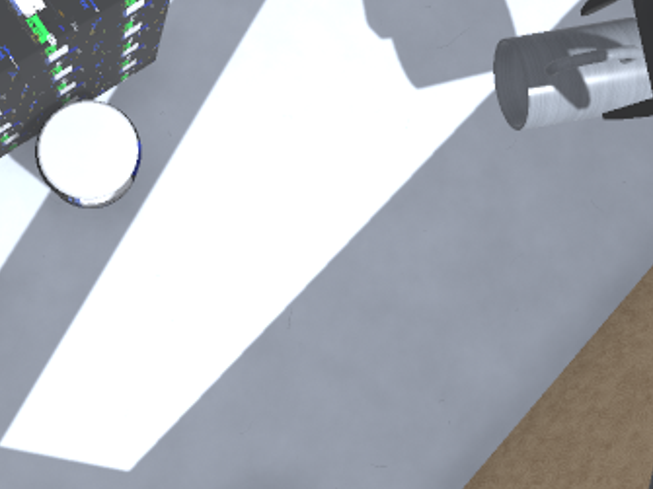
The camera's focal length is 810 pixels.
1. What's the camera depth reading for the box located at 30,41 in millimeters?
476 mm
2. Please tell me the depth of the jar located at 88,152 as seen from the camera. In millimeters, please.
644 mm
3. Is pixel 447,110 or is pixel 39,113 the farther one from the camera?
pixel 447,110
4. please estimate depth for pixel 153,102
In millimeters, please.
767 mm
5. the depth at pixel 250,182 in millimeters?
793 mm
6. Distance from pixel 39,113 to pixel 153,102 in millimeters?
136 mm
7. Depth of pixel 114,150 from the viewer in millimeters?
649 mm
